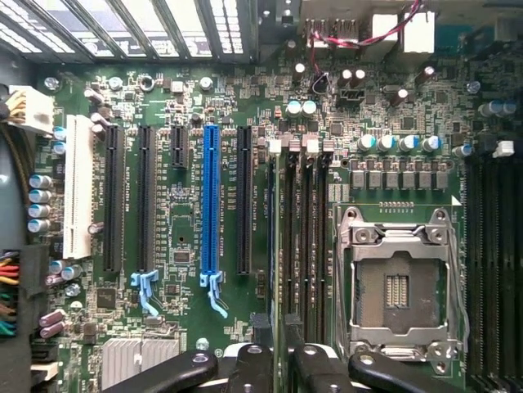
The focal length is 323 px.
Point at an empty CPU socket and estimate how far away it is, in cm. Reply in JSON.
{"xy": [397, 286], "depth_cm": 20.0}
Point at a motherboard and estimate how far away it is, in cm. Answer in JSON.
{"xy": [188, 106], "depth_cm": 20.6}
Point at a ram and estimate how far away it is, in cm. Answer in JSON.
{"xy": [271, 246], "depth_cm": 20.1}
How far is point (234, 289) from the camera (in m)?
0.202
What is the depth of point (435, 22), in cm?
18.7
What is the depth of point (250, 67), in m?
0.207
